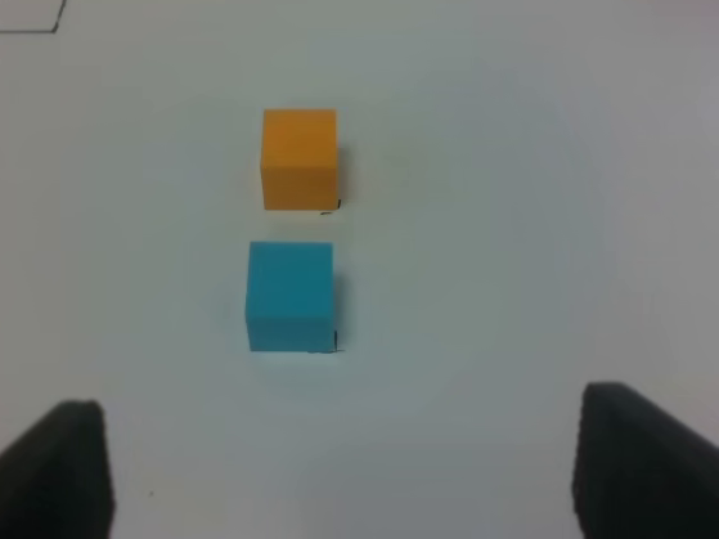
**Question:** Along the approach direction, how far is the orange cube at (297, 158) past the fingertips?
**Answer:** 29.7 cm

